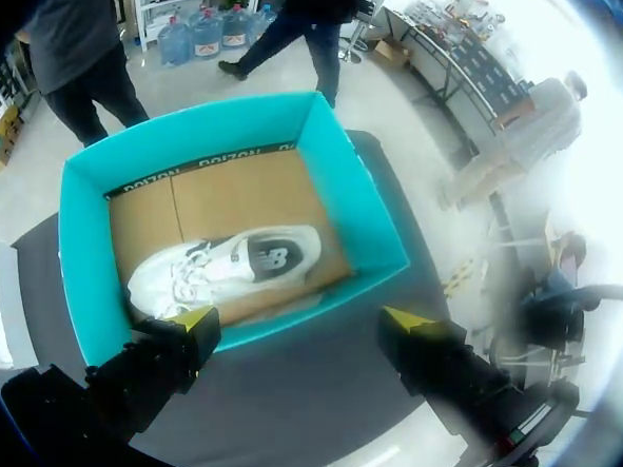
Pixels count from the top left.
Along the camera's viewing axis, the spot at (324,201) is 40.4 cm out.
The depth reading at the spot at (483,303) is 156.9 cm.
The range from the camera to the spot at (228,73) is 142.0 cm.
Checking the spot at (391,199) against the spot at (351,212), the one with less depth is the spot at (351,212).
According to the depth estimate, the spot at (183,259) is 25.5 cm from the camera.
